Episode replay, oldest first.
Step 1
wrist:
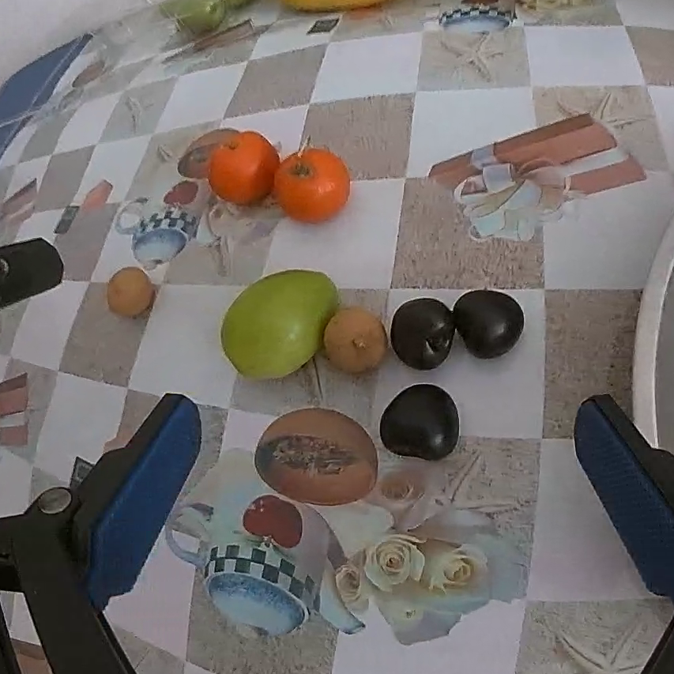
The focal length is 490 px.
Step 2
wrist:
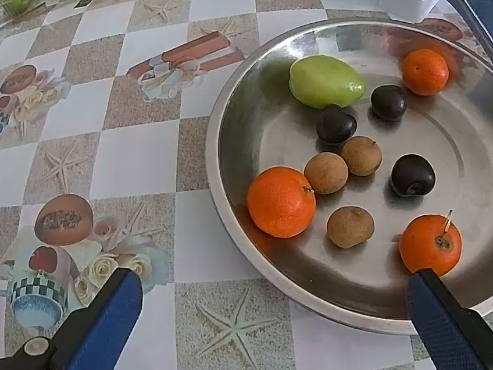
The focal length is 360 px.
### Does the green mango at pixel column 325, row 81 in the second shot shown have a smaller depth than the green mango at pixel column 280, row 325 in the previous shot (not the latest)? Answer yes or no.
no

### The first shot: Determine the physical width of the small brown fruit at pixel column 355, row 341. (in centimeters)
around 2.5 cm

